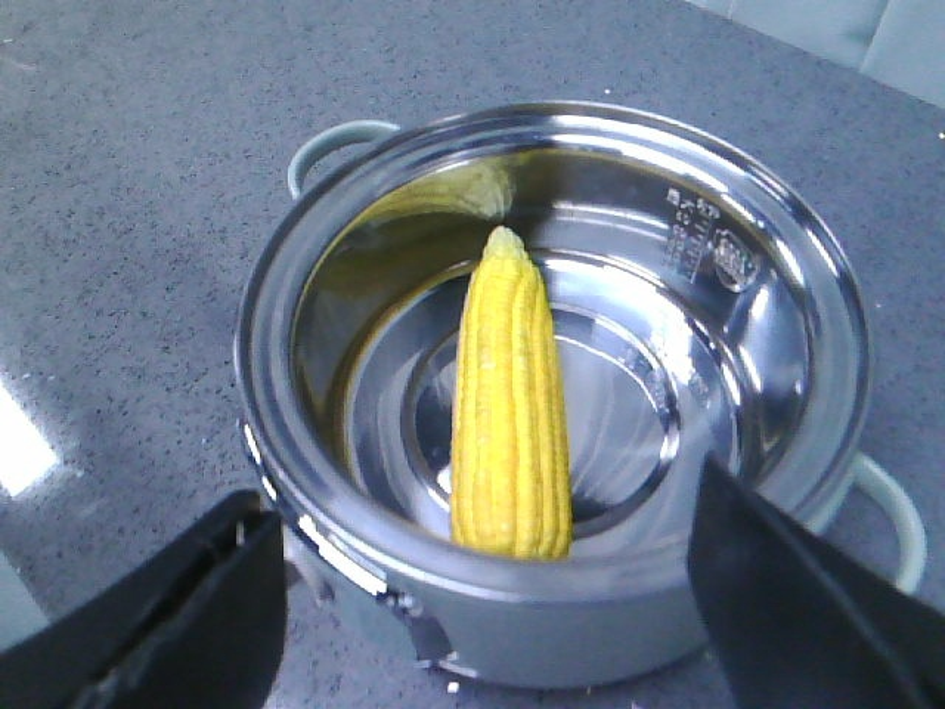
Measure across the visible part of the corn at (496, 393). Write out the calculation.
Real size ≈ 4.7 cm
Edge pixels: (455, 393), (564, 393)
Size in the image = 564 - 455 = 109 px
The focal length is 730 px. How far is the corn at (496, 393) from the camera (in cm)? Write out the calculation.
Distance = focal length · real size / size in the image = 730 · 4.7 / 109 = 31.5 cm
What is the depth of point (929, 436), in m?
0.385
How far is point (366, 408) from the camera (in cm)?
35.3
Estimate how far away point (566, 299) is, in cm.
38.0
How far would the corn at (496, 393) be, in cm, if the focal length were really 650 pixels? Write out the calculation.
Distance = focal length · real size / size in the image = 650 · 4.7 / 109 = 28.0 cm
